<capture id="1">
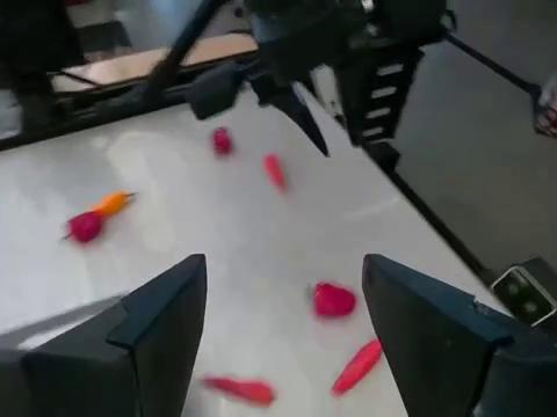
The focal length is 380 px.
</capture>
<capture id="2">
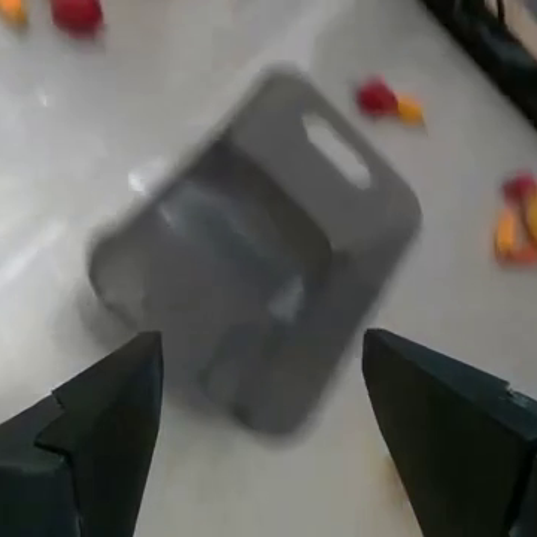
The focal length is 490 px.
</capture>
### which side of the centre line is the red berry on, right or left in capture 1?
left

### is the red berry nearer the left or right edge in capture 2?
right

